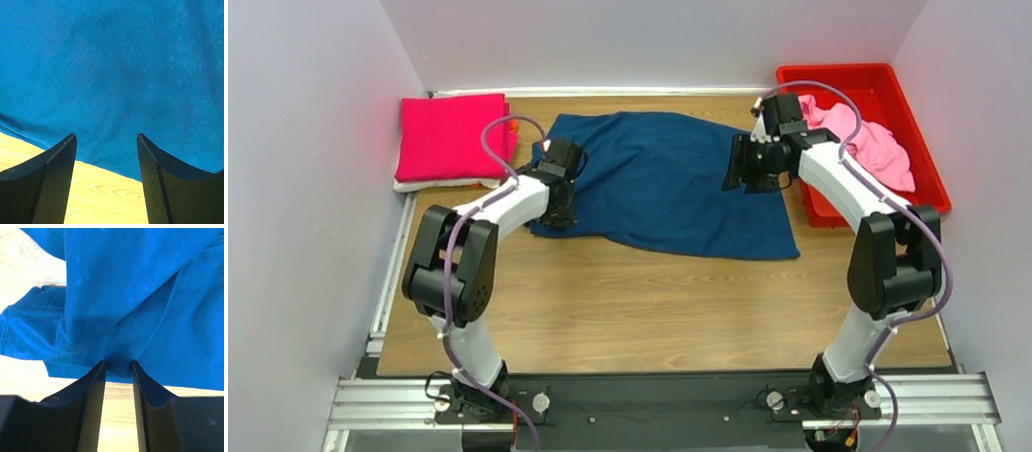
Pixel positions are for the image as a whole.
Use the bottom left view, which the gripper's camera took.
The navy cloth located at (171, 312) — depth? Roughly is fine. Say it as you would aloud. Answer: Five inches.
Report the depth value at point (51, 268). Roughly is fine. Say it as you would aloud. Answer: Six inches.
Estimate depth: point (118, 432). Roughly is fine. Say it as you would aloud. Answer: Eight inches.
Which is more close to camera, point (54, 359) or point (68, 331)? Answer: Point (68, 331).
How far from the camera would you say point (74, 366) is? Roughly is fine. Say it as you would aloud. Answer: Six inches.
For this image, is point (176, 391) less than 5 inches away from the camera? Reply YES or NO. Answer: NO.
